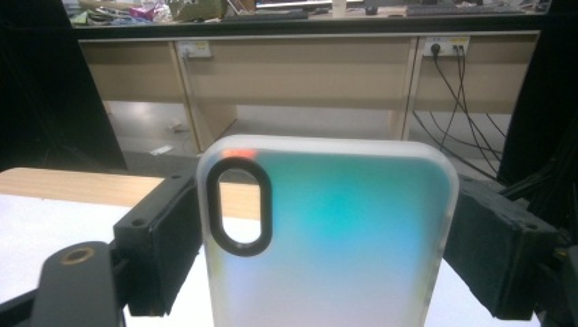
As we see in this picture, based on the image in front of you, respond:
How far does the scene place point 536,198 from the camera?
1.052 m

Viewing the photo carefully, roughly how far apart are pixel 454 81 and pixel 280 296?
152.7cm

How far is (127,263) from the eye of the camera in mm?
70

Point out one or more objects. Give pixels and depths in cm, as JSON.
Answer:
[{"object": "frosted teal case", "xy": [326, 239], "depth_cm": 8.2}]

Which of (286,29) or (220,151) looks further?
(286,29)

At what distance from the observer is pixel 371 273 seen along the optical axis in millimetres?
85

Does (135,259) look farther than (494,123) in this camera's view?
No

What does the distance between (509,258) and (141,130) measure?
8.105ft

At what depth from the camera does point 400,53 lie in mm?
1365

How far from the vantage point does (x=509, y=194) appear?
3.565 feet

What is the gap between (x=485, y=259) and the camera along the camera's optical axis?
79 mm

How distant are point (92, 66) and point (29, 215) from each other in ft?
5.227

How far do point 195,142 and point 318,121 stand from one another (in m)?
0.911

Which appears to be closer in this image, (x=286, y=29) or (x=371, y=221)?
(x=371, y=221)

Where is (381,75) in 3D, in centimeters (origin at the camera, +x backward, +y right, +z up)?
(-144.8, 45.1, 43.3)

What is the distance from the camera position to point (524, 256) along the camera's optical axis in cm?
7.0

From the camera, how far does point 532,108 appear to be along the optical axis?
3.283 feet

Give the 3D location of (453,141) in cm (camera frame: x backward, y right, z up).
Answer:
(-179.7, 100.1, 13.9)
